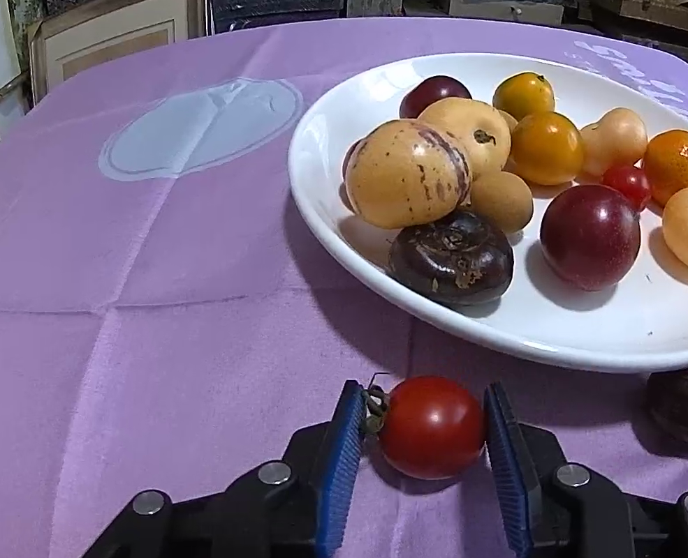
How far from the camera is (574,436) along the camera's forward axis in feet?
0.40

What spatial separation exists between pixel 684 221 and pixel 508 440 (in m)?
0.14

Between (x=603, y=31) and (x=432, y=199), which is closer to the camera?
(x=432, y=199)

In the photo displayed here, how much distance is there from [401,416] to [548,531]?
0.175ft

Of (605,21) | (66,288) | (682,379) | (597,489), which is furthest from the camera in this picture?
(605,21)

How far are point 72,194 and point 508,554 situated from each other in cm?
31.8

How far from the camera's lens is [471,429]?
10.6 centimetres

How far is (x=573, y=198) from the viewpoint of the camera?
5.42 inches

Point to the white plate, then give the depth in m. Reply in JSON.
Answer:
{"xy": [668, 326], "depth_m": 0.133}

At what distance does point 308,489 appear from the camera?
7.8 centimetres

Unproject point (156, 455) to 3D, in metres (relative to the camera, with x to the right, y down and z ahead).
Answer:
(-0.068, 0.060, 0.132)

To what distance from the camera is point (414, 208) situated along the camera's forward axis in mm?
138

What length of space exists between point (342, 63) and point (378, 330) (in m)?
0.30

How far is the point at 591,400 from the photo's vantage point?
0.424 feet

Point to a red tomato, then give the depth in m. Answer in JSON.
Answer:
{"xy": [432, 427], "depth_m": 0.105}

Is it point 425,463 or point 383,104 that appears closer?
point 425,463

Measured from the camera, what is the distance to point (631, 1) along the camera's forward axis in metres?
0.81

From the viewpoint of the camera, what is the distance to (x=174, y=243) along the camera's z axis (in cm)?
20.7

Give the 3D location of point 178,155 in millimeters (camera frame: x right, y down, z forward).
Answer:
(-115, -82, 269)
